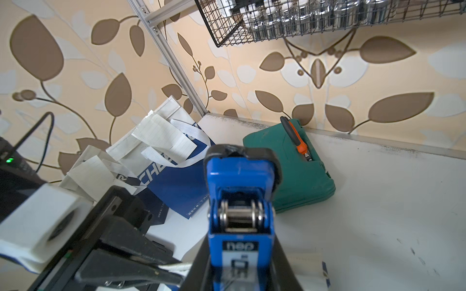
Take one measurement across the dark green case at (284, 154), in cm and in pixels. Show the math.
Real size ≈ 23.5 cm
Edges: (271, 126), (308, 204)
Size in the image = sqrt((308 - 271)^2 + (204 - 126)^2) = 86 px
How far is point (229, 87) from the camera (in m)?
0.643
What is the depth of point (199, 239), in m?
0.431
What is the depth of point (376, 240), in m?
0.302
